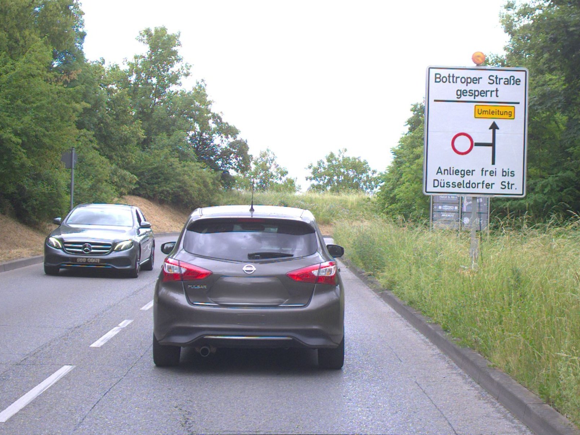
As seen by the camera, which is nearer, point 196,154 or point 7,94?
point 7,94

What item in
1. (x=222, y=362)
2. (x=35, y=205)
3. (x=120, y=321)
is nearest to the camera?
(x=222, y=362)

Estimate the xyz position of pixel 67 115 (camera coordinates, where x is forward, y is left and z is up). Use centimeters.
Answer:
(3336, 597, 272)

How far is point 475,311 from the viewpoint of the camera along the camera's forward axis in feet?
39.4

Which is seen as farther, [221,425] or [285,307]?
[285,307]

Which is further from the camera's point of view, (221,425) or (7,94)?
(7,94)

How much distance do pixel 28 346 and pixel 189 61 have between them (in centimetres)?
6734

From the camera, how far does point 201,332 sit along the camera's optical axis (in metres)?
10.8

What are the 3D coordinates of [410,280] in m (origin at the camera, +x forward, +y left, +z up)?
(20.29, -1.97, -1.02)

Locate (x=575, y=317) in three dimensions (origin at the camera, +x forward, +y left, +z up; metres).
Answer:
(9.04, -2.08, -0.72)

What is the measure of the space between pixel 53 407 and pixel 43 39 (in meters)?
25.7

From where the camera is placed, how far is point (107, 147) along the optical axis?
56800 mm

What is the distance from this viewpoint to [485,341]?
11724 mm

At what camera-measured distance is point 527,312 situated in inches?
430

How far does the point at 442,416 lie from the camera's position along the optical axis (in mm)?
9244

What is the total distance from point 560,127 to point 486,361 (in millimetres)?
21849

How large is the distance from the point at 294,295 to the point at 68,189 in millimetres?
30092

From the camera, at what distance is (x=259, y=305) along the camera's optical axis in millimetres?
10782

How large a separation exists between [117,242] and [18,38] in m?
10.9

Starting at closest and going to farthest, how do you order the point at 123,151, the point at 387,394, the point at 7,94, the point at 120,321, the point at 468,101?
the point at 387,394
the point at 120,321
the point at 468,101
the point at 7,94
the point at 123,151

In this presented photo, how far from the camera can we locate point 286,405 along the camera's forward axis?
9737 millimetres

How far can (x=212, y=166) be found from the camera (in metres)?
71.3

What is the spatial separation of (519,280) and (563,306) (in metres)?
1.64
